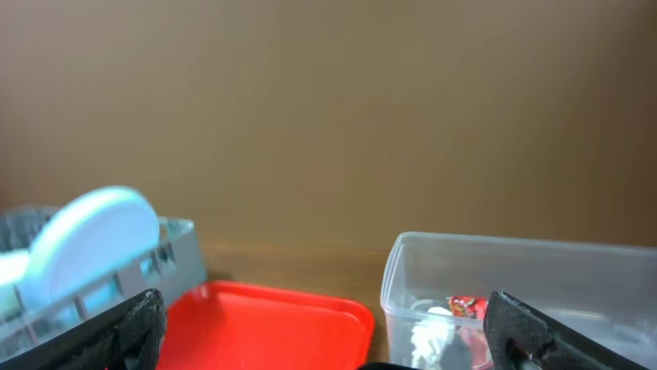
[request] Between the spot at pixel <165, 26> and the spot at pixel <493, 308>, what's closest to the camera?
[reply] spot at pixel <493, 308>
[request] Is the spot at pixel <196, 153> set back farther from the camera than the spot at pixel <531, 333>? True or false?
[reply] true
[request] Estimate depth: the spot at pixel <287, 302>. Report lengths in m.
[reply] 0.497
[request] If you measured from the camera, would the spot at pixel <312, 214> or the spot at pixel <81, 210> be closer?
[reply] spot at pixel <81, 210>
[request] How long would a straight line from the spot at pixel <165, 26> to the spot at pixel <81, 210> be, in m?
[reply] 0.401
